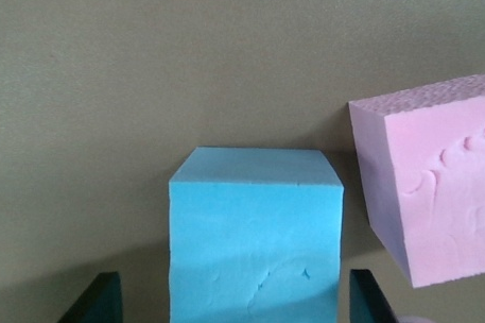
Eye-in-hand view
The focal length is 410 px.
<question>need to line up on the light blue block, how much each way
I need it in millimetres.</question>
<answer>right: 7 millimetres; up: 22 millimetres</answer>
<question>Give me the range from the camera to the light blue block. I need it in millimetres.</question>
<answer>140 millimetres</answer>
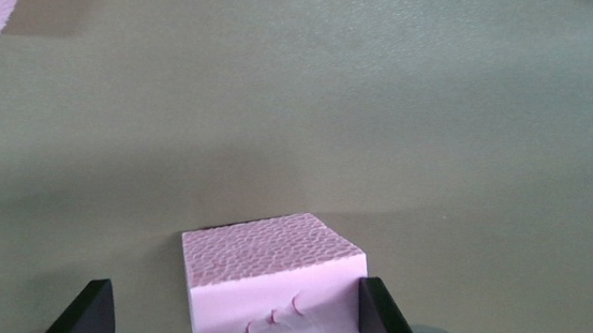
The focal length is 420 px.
<question>Give me the range from the camera to the pink cube at pixel (277,305). I need it in millimetres.</question>
<answer>138 millimetres</answer>
